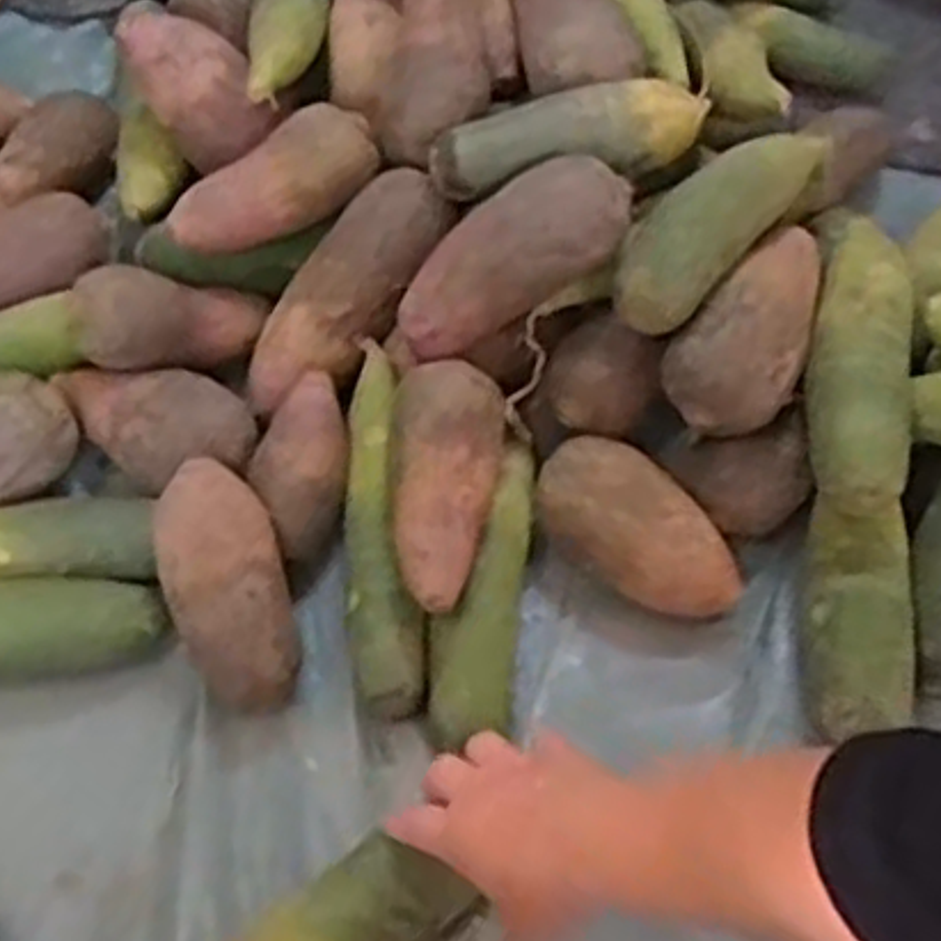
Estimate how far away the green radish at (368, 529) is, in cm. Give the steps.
Opposite edges: (378, 345), (388, 720)
Real size: about 22.1 cm
Size in pixels = sqrt((388 - 378)^2 + (720 - 345)^2) = 375 px
Focal length: about 1290 px
Depth = focal length * real size / size in pixels = 1290 * 22.1 / 375 = 76.0 cm
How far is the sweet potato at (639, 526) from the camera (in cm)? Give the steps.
Opposite edges: (551, 454), (730, 610)
Real size: about 14.2 cm
Size in pixels = sqrt((730 - 551)^2 + (610 - 454)^2) = 237 px
Depth = focal length * real size / size in pixels = 1290 * 14.2 / 237 = 77.3 cm
